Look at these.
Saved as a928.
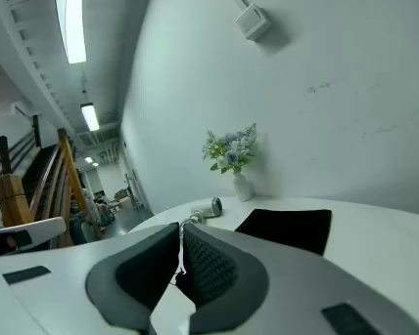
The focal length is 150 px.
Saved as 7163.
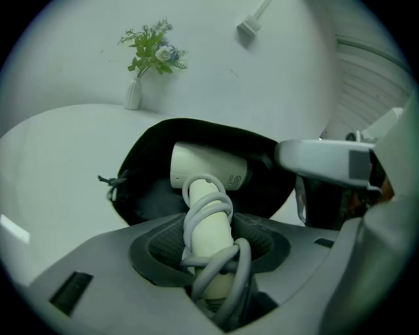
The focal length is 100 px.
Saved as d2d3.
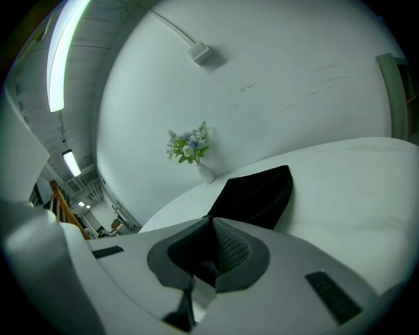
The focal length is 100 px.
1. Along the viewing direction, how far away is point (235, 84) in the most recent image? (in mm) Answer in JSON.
{"value_mm": 346}
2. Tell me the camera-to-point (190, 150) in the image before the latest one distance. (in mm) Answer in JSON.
{"value_mm": 112}
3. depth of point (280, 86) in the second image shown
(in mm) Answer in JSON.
{"value_mm": 467}
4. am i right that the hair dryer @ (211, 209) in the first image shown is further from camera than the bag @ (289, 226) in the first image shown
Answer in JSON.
{"value": true}
